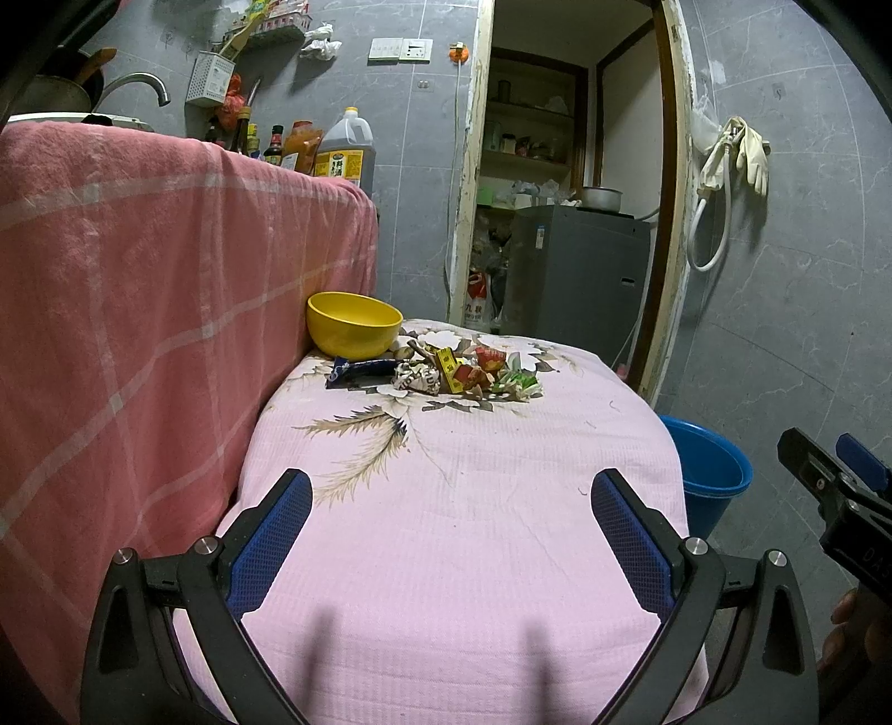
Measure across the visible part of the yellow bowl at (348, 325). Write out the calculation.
True span: about 12.3 cm
Edge pixels: (306, 318), (397, 335)
Apparent span = sqrt((397 - 306)^2 + (335 - 318)^2) = 93 px
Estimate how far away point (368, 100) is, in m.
0.679
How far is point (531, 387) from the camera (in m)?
0.403
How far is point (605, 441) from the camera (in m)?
0.320
